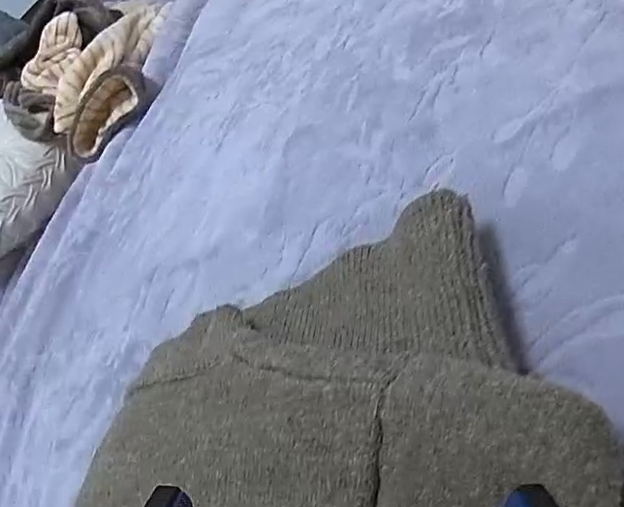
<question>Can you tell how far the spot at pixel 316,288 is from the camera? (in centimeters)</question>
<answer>21</answer>
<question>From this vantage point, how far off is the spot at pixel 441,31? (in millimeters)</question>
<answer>262</answer>
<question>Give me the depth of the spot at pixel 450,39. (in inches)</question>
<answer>10</answer>
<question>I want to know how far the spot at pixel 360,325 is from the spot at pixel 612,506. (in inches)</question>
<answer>4</answer>
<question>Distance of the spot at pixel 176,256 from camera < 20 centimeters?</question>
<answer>No</answer>
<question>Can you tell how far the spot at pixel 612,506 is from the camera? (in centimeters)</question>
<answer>10</answer>
